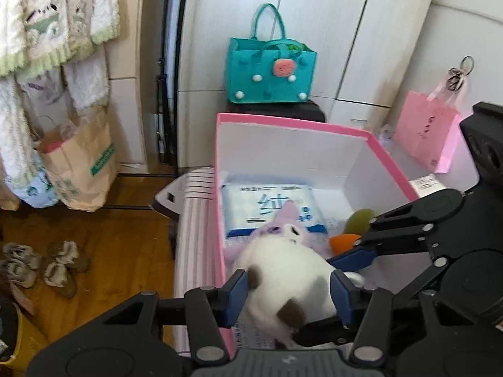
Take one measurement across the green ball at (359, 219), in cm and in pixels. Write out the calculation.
Physical span: about 3.4 cm
Opposite edges: (352, 233), (366, 208)
Span in the image = sqrt((366 - 352)^2 + (233 - 208)^2) = 29 px
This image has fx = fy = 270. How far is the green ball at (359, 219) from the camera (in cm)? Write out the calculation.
Distance = focal length * physical span / span in the image = 270 * 3.4 / 29 = 31.7 cm
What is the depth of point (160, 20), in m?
0.850
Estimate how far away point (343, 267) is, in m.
0.206
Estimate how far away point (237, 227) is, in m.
0.302
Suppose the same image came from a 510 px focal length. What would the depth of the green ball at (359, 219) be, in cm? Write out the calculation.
Distance = focal length * physical span / span in the image = 510 * 3.4 / 29 = 59.8 cm
